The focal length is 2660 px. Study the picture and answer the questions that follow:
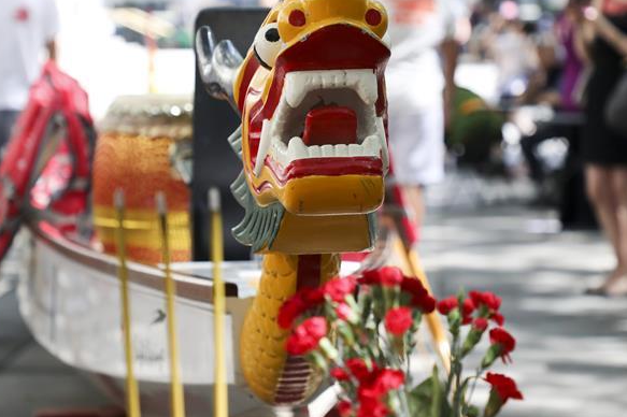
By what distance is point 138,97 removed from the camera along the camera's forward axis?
10.7m

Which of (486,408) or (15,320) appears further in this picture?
(15,320)

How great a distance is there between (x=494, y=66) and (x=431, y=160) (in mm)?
26283

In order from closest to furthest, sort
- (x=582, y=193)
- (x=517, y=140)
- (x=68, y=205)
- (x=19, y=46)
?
(x=68, y=205)
(x=19, y=46)
(x=582, y=193)
(x=517, y=140)

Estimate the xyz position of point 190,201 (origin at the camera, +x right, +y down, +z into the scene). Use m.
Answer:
(-0.44, -0.03, 9.52)

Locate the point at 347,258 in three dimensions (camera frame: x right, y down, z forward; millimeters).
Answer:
(116, 169, 8982)

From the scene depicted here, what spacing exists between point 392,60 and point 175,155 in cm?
440

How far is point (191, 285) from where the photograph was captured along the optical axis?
7.91 m

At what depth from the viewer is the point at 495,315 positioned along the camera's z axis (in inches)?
247

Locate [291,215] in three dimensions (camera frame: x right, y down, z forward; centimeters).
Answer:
(-5, 2, 617)

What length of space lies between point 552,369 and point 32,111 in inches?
146

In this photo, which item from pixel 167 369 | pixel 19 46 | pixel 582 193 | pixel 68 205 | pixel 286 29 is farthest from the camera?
pixel 582 193

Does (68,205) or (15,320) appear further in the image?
(15,320)

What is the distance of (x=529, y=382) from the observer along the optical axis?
13.0 metres

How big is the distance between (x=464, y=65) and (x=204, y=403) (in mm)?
41629

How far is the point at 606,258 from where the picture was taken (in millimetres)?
19781

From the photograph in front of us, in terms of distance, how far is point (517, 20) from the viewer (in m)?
33.0

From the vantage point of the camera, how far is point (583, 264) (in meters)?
19.3

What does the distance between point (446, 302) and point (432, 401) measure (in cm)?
45

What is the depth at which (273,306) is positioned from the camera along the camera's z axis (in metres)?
6.80

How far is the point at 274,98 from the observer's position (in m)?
6.07

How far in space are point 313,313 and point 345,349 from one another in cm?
30

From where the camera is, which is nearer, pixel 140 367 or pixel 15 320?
pixel 140 367
